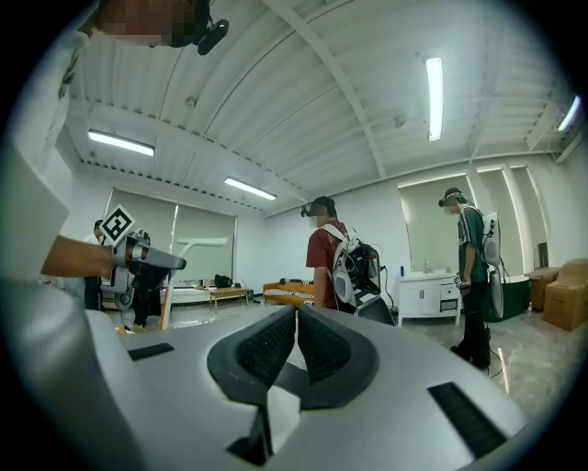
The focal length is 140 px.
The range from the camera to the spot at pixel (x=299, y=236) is 3.83 m.
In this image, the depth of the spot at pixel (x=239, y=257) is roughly 4.01 m.
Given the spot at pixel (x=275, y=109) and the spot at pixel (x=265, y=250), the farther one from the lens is the spot at pixel (x=265, y=250).
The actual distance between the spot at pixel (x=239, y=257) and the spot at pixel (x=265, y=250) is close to 0.95 m.
